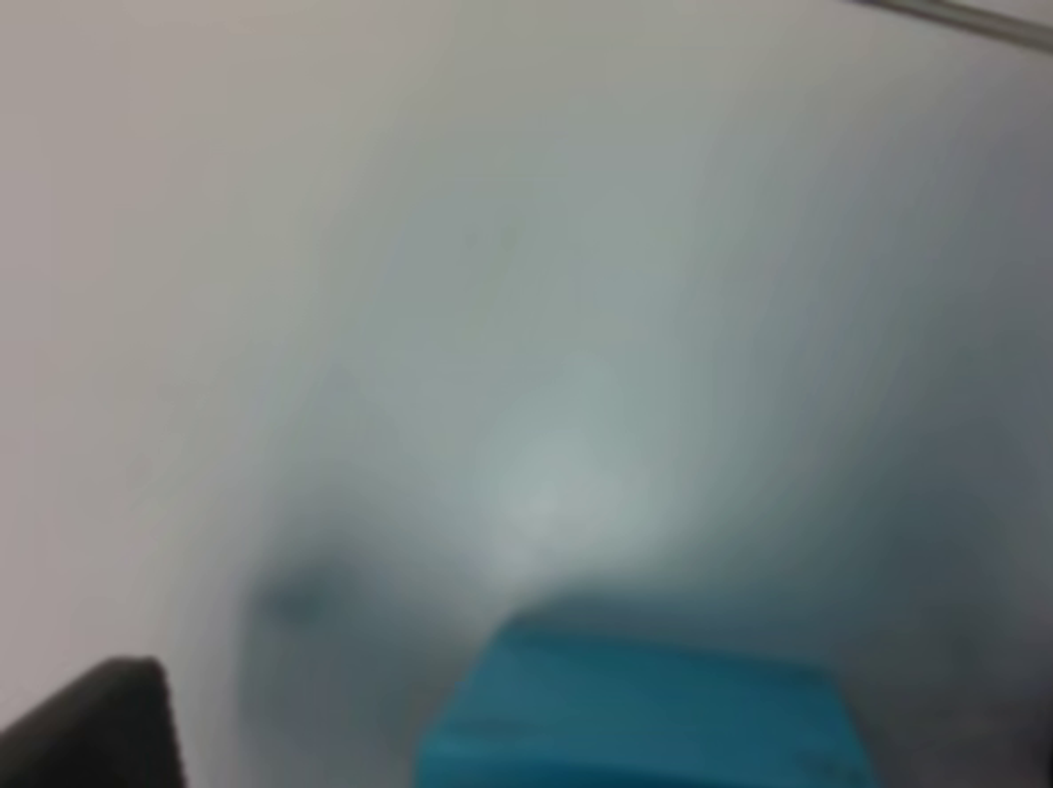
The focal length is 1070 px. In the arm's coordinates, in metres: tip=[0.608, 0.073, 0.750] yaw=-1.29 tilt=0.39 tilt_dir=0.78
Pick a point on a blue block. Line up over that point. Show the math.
Blue block: pixel (650, 746)
Going straight down, the gripper lands at: (606, 707)
Gap right in the image ≈ 0.006 m
Gap up in the image ≈ -0.001 m
Image right, in the arm's axes = (cos(yaw), sin(yaw)) = (cos(-1.29), sin(-1.29)) = (0.277, -0.961)
Image up, in the arm's axes = (-sin(yaw), cos(yaw)) = (0.961, 0.277)
Move = gap right × image right + gap up × image up = 0.006 × (0.277, -0.961) + (-0.001) × (0.961, 0.277) = (0.001, -0.006) m
Goal = tip + move = (0.608, 0.073) + (0.001, -0.006) = (0.609, 0.067) m
Distance to move = √(0.001² + (-0.006)²) = 0.006 m
Already lined up (within 0.02 m)? 0.006 < 0.02, so yes
